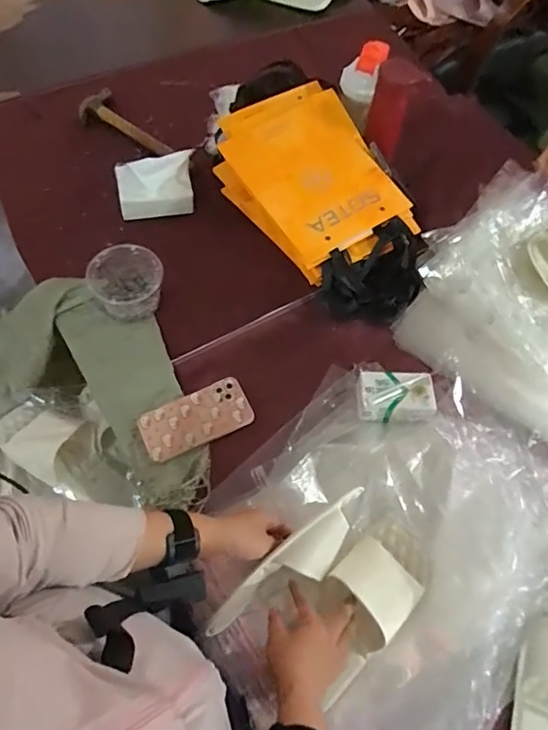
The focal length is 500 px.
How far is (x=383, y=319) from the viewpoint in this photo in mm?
817

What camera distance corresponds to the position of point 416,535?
25.70 inches

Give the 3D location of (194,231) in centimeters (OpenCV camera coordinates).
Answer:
(-14.0, -23.8, 89.4)

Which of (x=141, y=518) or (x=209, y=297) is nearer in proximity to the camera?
(x=141, y=518)

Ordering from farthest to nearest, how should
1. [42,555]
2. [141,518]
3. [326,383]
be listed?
1. [326,383]
2. [141,518]
3. [42,555]

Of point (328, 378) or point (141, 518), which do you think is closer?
point (141, 518)

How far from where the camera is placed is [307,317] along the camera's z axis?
81.7 cm

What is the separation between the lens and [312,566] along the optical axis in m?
0.582

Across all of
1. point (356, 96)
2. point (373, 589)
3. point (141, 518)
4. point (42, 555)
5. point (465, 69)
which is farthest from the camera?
point (465, 69)

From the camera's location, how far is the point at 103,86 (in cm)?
100.7

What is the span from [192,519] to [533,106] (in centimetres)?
195.9

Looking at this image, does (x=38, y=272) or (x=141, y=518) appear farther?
(x=38, y=272)

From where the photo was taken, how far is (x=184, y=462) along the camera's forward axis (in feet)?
2.333

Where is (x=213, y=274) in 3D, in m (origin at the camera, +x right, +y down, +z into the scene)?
(-0.104, -0.156, 0.864)

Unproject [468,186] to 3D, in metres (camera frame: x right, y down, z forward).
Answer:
(0.371, -0.340, 0.959)

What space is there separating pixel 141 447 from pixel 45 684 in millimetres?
478

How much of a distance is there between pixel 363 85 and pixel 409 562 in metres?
0.748

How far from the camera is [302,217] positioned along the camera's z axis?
0.766 m

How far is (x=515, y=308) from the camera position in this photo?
0.777 meters

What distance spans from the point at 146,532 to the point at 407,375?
1.448 ft

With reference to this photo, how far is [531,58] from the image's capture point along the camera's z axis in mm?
1646

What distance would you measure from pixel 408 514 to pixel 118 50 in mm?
1220
